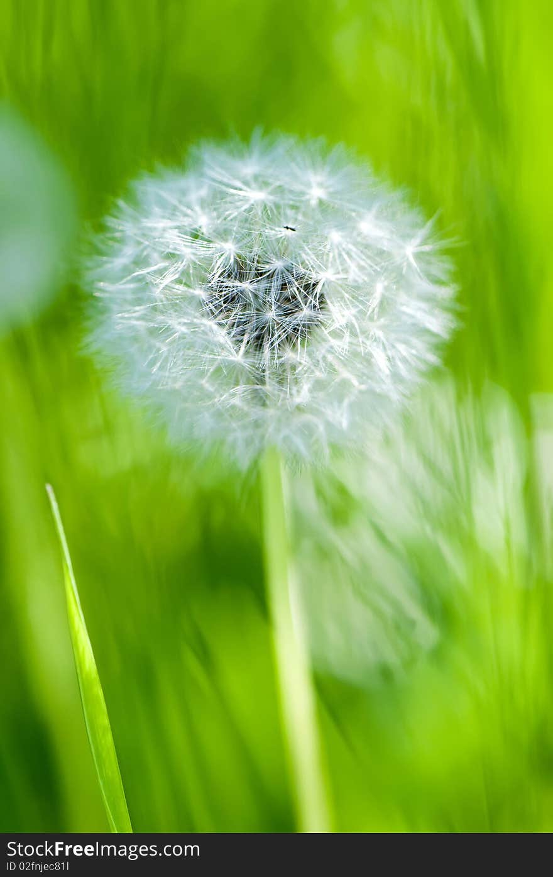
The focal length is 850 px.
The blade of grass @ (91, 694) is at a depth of 0.103 metres.
